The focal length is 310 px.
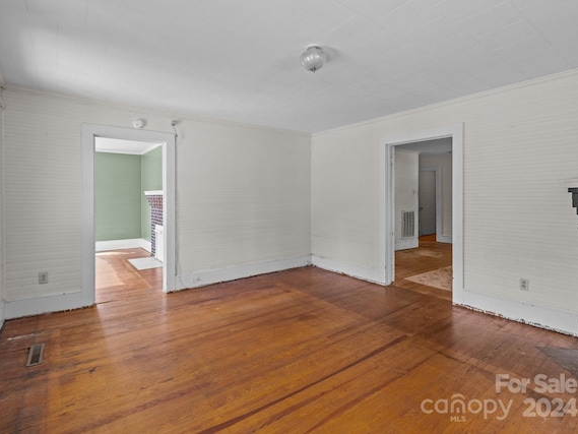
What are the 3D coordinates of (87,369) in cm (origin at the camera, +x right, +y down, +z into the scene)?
(-153, 116, 227)

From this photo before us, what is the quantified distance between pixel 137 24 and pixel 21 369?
266cm

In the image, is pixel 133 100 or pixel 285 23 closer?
pixel 285 23

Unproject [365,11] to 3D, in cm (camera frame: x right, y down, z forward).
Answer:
(48, -132, 201)

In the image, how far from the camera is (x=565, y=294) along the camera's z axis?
3044mm

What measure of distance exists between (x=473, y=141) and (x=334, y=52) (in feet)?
6.88

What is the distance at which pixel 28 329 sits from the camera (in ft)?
9.52

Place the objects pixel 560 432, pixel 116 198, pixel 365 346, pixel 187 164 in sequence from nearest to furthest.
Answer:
pixel 560 432 < pixel 365 346 < pixel 187 164 < pixel 116 198

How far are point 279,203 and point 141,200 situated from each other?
445 cm

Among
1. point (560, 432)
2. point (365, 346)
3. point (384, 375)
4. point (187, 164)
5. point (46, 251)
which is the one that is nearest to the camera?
point (560, 432)

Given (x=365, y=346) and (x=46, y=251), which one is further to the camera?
(x=46, y=251)

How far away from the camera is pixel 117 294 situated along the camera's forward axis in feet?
13.3

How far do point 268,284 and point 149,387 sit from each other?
8.82ft

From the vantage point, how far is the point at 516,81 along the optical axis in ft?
10.5

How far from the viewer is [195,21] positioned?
207 centimetres

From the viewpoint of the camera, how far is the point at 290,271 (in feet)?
17.8

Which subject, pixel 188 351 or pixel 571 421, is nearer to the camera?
pixel 571 421

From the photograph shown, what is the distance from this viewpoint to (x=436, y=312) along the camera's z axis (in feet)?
11.7

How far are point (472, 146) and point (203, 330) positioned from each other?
3.57m

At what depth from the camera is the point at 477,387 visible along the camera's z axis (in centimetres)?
215

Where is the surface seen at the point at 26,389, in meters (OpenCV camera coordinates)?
(-1.77, 1.17, 2.01)

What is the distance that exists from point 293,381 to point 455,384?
3.66ft

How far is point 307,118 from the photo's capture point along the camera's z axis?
4638 mm
